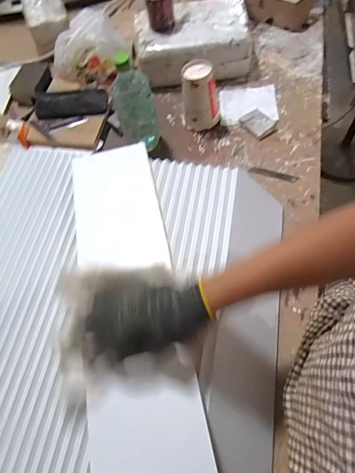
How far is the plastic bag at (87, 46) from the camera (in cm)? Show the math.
Endpoints: (95, 7), (95, 84)
Actual span ≈ 19.2 cm
Apparent span = 84 - 7 = 77 px
Focal length ≈ 340 px
Depth = focal length · actual span / apparent span = 340 · 19.2 / 77 = 84.8 cm
